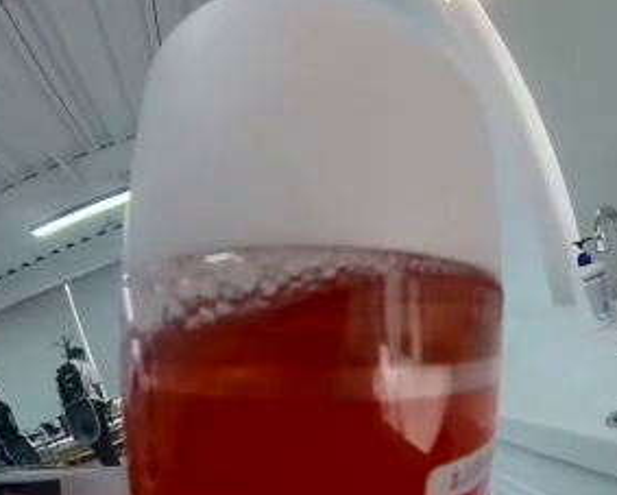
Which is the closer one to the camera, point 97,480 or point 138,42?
point 97,480

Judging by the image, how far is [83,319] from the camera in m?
3.54

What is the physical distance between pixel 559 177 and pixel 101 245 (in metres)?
4.38

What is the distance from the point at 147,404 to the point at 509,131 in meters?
1.04

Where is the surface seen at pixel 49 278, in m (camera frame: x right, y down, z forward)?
(-3.214, 0.223, 3.523)

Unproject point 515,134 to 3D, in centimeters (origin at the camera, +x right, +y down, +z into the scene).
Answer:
(56.6, -34.0, 84.3)

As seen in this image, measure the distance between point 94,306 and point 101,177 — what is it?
5.372 feet

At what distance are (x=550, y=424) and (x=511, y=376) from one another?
0.18 meters

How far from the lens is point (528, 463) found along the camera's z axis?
34.2cm

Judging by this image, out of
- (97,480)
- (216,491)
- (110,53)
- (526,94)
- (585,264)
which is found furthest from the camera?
(110,53)

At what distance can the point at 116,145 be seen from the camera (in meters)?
2.79

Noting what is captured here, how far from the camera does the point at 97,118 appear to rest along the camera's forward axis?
2.43 m

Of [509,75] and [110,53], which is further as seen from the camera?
[110,53]

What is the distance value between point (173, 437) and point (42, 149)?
3.30 m

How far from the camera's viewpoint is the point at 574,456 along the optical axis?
0.867 feet

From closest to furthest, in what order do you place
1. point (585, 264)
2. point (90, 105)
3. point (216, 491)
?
1. point (216, 491)
2. point (585, 264)
3. point (90, 105)

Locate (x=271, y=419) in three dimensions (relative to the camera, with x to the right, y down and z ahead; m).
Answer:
(-0.005, 0.024, 0.042)

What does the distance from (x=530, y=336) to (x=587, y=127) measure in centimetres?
59.2

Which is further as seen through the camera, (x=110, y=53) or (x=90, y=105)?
(x=90, y=105)

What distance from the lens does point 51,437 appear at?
3.12 m

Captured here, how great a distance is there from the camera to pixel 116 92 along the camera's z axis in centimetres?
230.2

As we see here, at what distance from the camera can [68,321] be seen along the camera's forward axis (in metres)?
3.48

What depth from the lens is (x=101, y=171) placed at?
9.486ft
